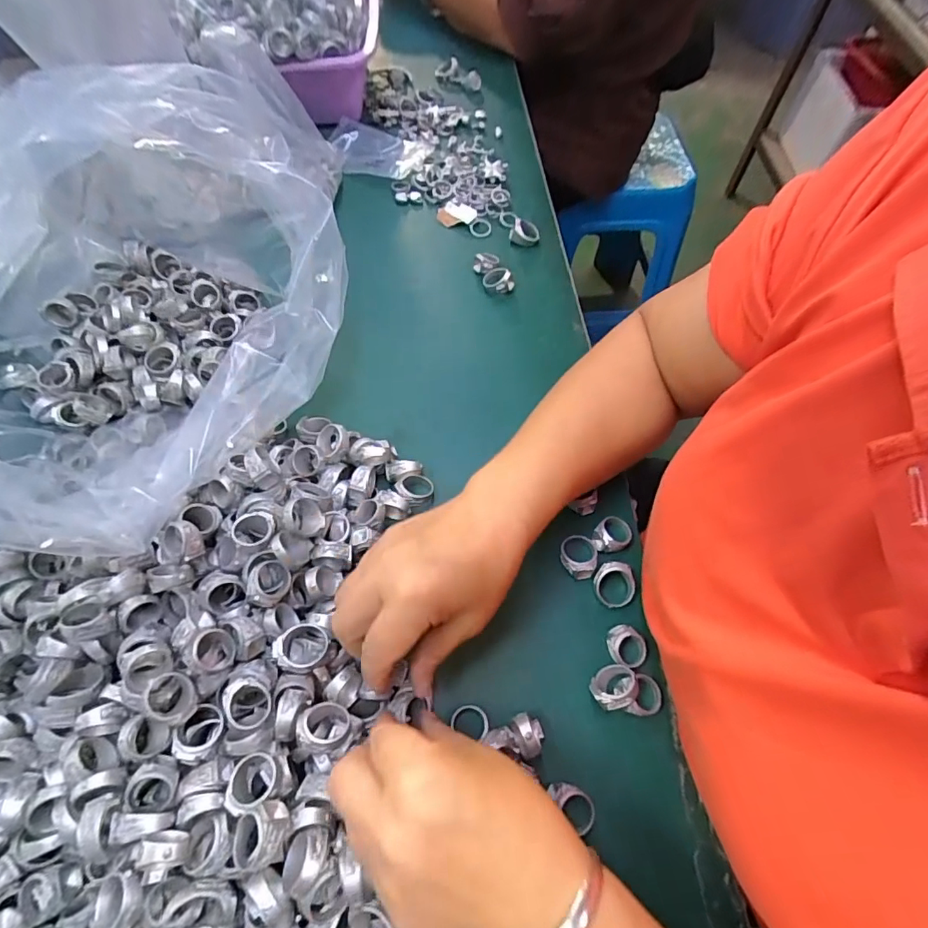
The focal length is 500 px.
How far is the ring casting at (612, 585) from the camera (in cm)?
33.7
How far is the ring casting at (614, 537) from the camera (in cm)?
35.5
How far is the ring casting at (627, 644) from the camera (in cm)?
32.0
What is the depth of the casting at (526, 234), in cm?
50.6
